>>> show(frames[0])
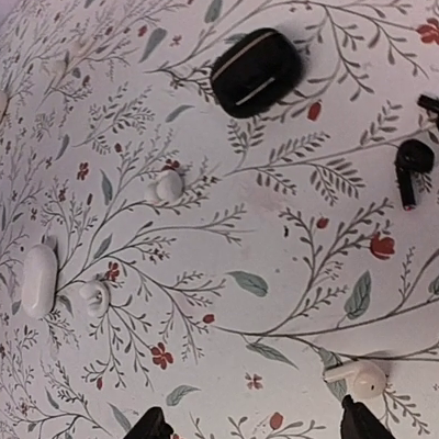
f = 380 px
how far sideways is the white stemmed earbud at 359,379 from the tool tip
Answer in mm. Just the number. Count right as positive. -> 47
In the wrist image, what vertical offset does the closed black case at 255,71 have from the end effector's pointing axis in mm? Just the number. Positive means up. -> 84
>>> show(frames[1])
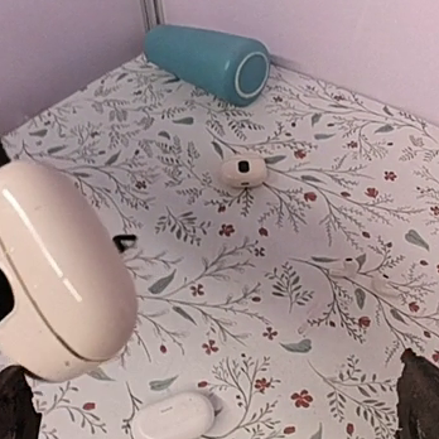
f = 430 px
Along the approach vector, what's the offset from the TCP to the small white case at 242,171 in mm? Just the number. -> 393
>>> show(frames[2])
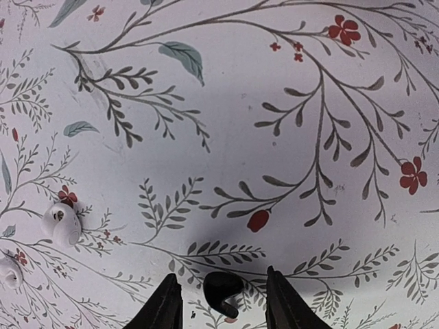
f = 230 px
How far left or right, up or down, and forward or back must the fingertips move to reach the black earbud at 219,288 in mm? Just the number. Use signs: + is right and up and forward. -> -2, -7, 2
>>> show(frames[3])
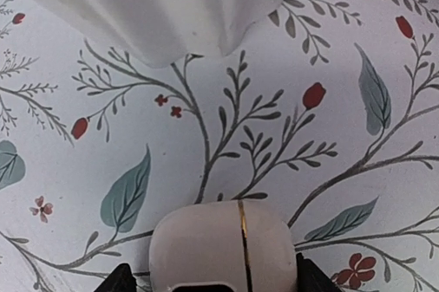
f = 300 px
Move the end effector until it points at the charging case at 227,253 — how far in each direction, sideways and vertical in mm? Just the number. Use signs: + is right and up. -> 3, 20
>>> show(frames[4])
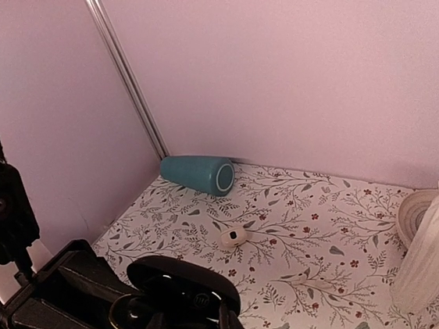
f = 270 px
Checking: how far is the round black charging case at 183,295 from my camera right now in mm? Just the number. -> 108
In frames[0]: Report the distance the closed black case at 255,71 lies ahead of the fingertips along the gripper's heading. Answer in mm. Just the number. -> 142
